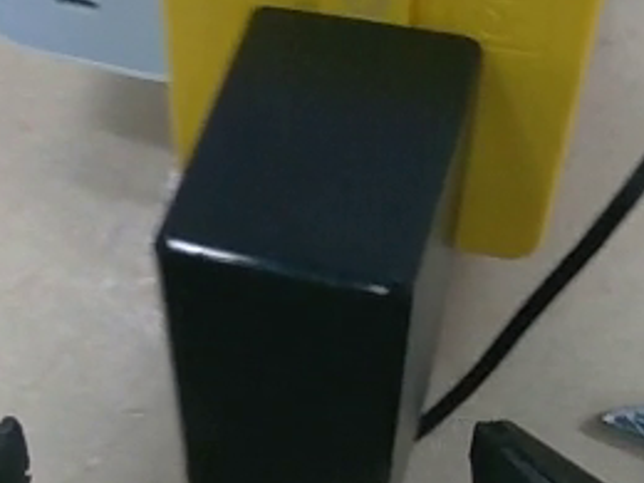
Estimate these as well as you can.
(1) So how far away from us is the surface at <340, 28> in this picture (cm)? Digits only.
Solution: 14.0
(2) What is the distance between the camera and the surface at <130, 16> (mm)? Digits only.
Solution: 181
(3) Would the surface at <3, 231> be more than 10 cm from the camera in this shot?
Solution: yep
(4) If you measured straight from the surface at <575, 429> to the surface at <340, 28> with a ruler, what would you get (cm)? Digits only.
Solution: 9.7
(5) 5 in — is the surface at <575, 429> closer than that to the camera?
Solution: nope
